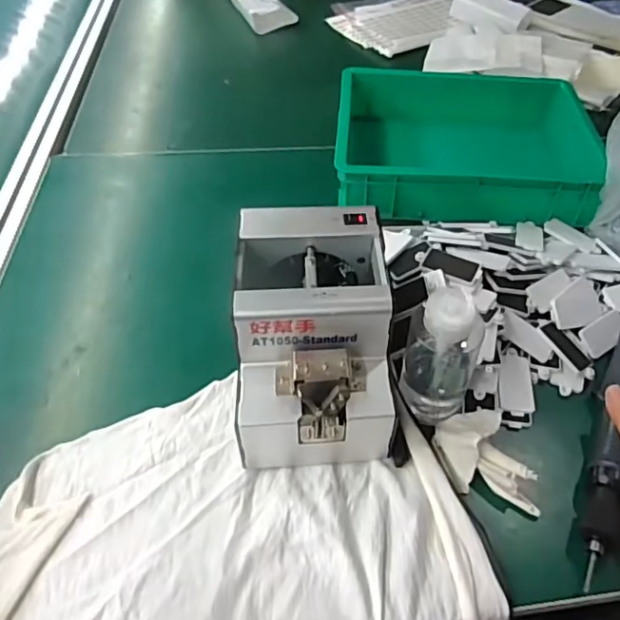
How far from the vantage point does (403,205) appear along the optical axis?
2.201ft

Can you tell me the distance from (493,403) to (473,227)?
221 mm

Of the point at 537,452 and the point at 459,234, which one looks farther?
the point at 459,234

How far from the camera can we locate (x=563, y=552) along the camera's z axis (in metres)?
0.456

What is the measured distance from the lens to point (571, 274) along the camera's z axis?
0.606 meters

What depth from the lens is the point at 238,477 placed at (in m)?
0.496

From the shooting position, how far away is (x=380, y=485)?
49.4 centimetres

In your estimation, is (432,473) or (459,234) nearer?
(432,473)

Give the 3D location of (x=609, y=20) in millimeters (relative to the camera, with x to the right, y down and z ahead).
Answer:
(548, -529, 932)

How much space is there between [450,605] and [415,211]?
1.361 feet

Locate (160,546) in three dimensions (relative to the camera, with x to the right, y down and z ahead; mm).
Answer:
(-113, 180, 473)

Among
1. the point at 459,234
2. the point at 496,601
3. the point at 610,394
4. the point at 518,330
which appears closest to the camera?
the point at 496,601

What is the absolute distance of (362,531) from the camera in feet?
1.541

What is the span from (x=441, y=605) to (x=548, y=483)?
0.137 metres

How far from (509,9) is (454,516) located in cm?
89.6

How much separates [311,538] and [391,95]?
0.609m

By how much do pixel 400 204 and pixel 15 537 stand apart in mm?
488

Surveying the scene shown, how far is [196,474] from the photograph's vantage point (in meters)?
0.506

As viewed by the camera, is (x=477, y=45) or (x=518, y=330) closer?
(x=518, y=330)

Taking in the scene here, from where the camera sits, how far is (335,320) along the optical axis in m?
0.443

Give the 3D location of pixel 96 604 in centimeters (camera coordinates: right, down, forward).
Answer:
(-15.0, 20.8, 44.6)

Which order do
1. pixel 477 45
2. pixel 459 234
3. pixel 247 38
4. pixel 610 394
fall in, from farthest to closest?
1. pixel 247 38
2. pixel 477 45
3. pixel 459 234
4. pixel 610 394

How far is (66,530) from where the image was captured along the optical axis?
47.8 centimetres
